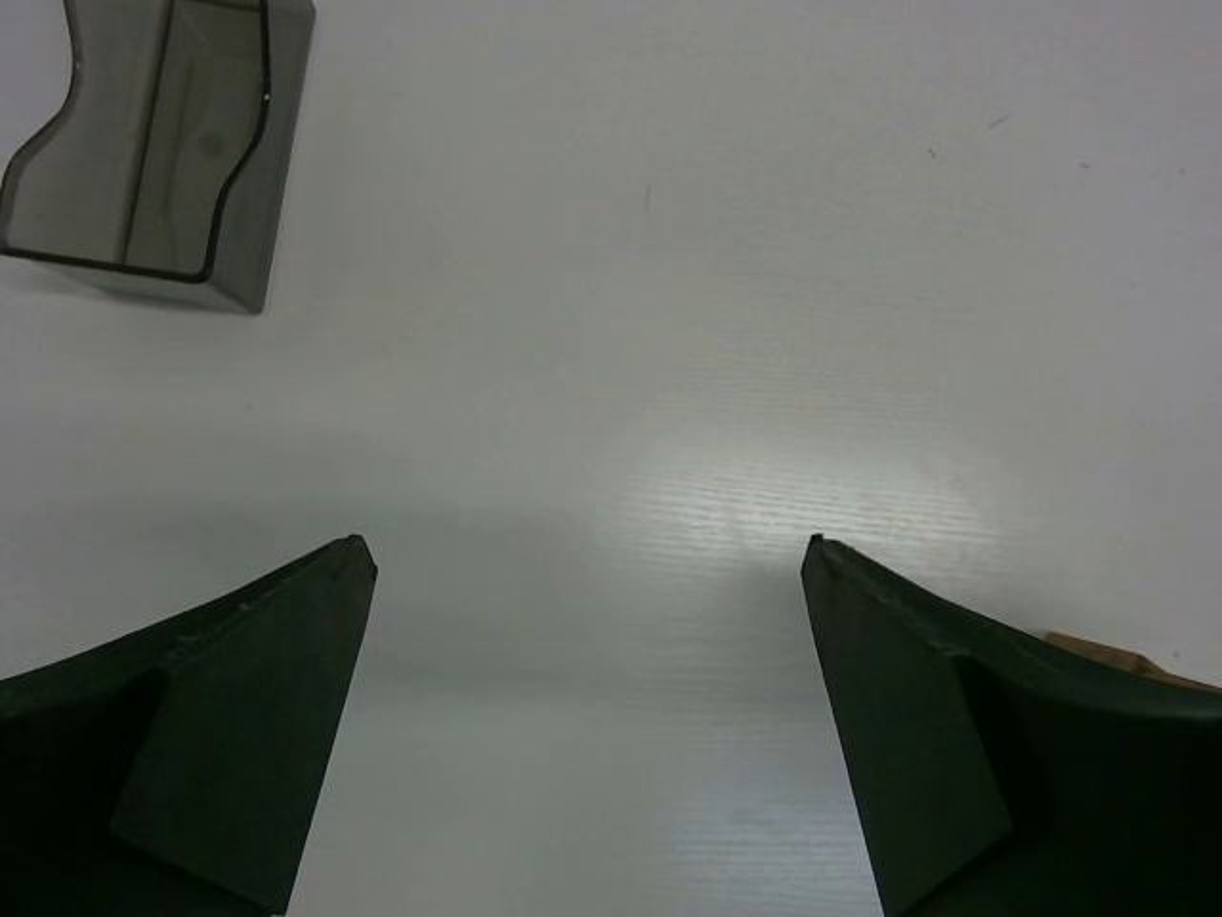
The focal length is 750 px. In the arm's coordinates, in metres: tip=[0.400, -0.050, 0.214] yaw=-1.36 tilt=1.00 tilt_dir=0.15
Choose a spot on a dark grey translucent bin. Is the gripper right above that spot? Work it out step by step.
Dark grey translucent bin: at (146, 191)
Where the gripper would land: (558, 554)
Gap right in the picture: about -0.190 m
Gap up in the picture: about 0.165 m
Picture right, in the arm's axes = (cos(yaw), sin(yaw)) = (cos(-1.36), sin(-1.36)) = (0.209, -0.978)
Picture up, in the arm's axes = (-sin(yaw), cos(yaw)) = (0.978, 0.209)
Move = gap right * picture right + gap up * picture up = -0.190 * (0.209, -0.978) + 0.165 * (0.978, 0.209) = (0.122, 0.220) m
Target = tip + move = (0.400, -0.050) + (0.122, 0.220) = (0.522, 0.170) m
Distance to move = sqrt(0.122^2 + 0.220^2) = 0.252 m
Lined up (within 0.02 m)? 0.252 >= 0.02, so no
